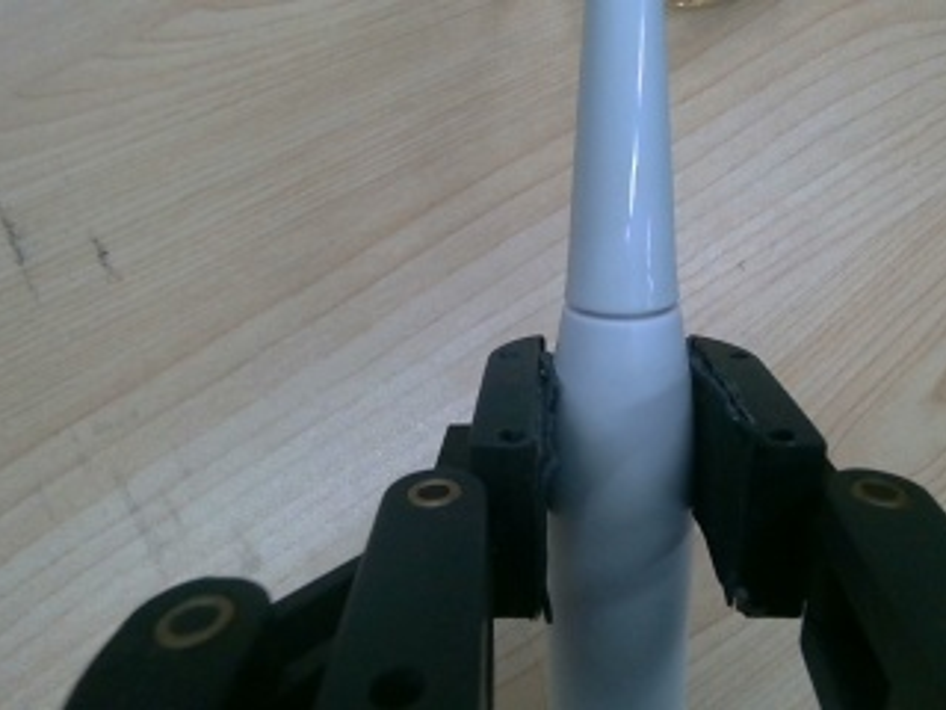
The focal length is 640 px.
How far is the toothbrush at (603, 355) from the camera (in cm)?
9.1
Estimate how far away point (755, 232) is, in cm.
19.8
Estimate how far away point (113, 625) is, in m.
0.17
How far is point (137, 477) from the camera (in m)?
0.17
